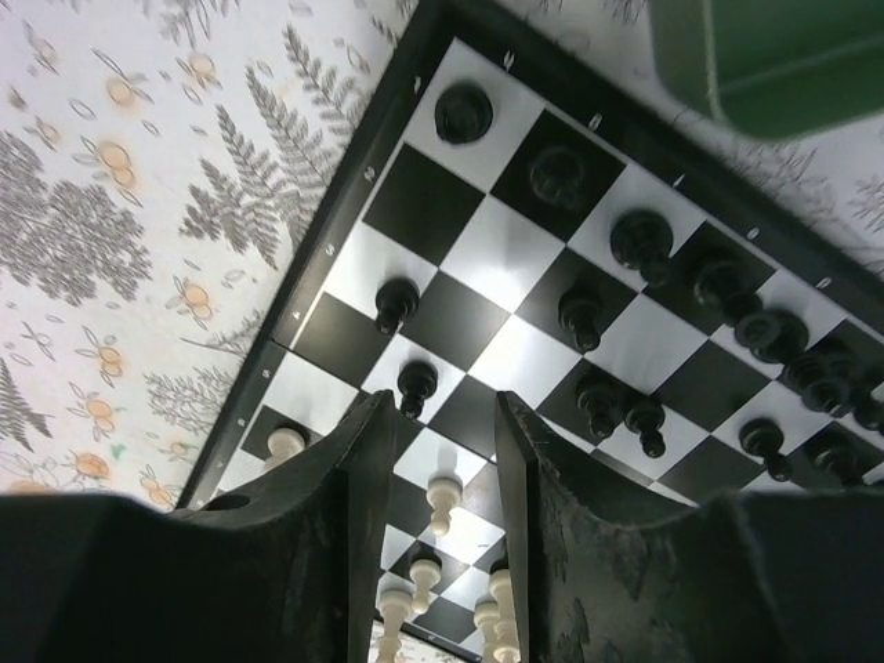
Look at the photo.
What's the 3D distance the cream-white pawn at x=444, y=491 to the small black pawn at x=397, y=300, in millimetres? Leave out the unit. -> 94
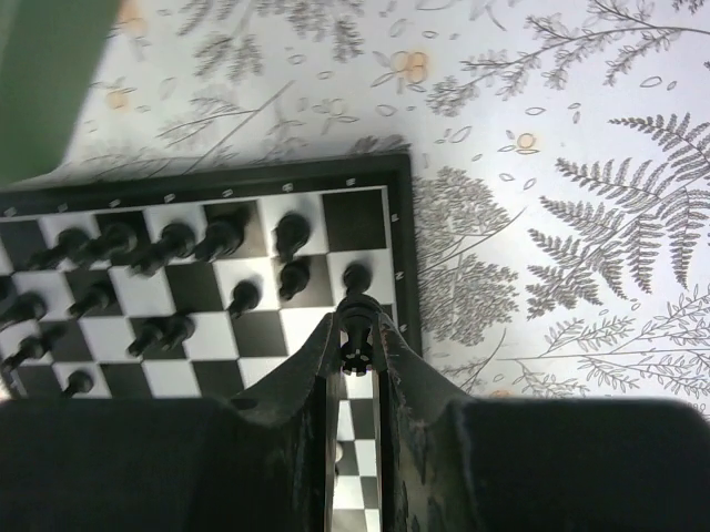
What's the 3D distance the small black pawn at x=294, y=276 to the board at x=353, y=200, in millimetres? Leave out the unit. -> 51
